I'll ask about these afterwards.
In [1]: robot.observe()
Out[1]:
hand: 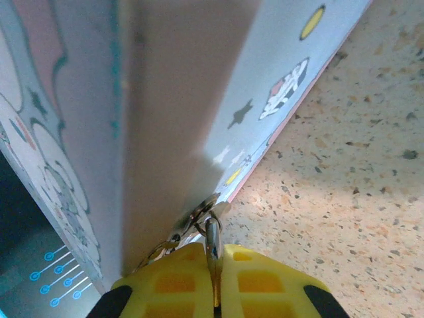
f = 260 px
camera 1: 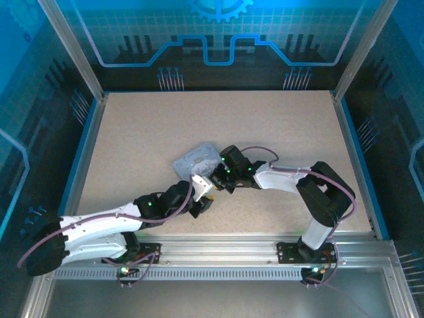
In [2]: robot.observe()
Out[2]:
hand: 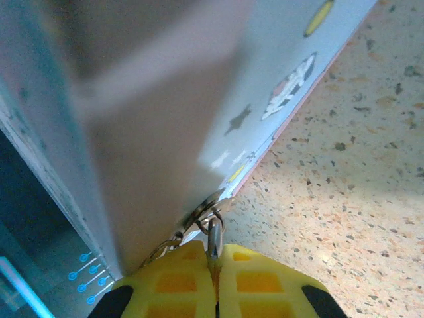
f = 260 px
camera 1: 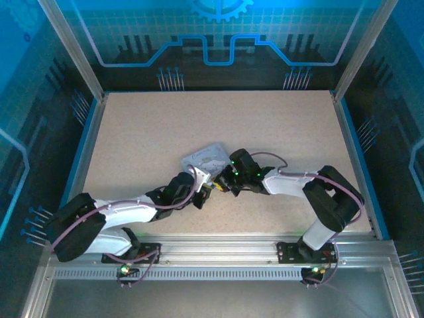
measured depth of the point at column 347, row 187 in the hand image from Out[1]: 9.7 centimeters.
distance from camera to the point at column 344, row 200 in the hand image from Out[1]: 10.1 centimeters.
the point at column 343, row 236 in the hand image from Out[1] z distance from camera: 10.9 centimeters.
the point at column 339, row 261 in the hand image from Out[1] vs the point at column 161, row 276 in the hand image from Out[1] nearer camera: The point at column 161, row 276 in the hand image from Out[1].
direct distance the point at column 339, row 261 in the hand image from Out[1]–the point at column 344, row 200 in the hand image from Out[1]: 3.6 centimeters.
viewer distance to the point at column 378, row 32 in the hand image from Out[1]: 6.9 centimeters.
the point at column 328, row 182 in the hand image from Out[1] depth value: 10.2 centimeters.
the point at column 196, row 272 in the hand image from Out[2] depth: 7.0 centimeters.
